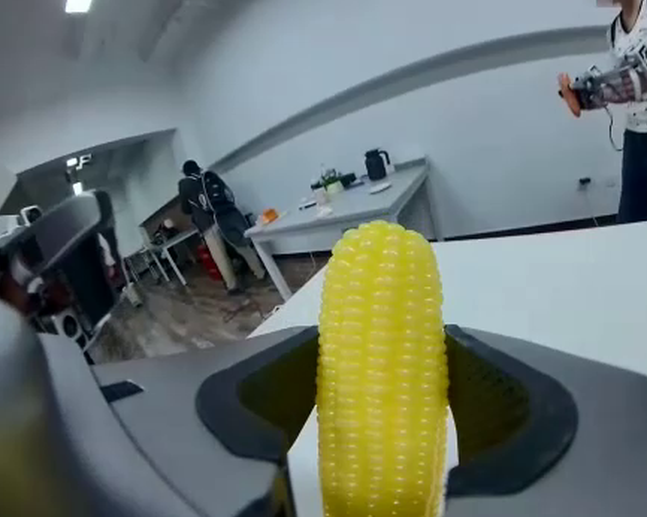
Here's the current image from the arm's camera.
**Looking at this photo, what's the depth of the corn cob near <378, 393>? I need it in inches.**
Around 3.2 in.

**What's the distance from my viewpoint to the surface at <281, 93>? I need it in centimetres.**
Looks like 167.6 cm.

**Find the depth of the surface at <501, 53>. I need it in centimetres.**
Maybe 74.9 cm.

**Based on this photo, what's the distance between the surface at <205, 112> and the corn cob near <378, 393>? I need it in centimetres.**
Roughly 315.5 cm in a straight line.

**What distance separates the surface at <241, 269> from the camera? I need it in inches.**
Looks like 116.1 in.

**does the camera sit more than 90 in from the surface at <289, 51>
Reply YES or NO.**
NO

